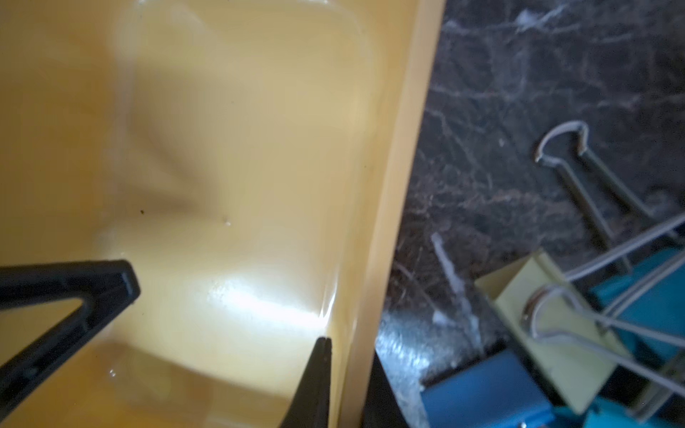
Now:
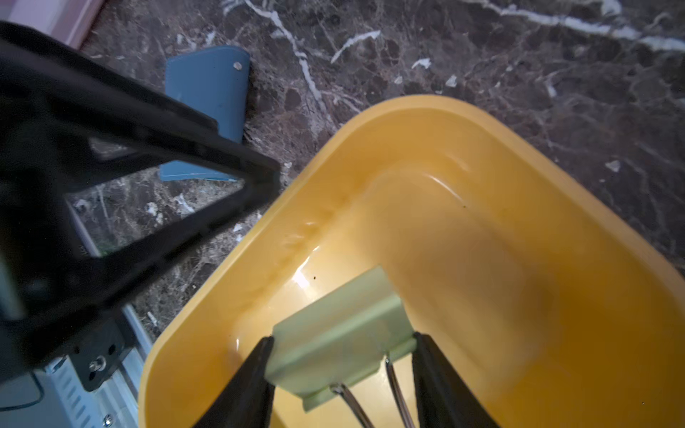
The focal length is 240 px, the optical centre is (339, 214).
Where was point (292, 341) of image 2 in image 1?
moved
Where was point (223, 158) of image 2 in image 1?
moved
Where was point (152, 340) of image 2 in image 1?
out of view
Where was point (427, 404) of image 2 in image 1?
on the gripper
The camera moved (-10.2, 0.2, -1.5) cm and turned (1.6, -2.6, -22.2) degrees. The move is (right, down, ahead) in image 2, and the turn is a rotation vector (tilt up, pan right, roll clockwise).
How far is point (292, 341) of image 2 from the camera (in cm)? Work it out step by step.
Same point in image 1: it moved, so can't triangulate
Depth ≈ 8.5 cm
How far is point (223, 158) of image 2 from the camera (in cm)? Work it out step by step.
Same point in image 1: it moved, so can't triangulate
Depth ≈ 7.5 cm
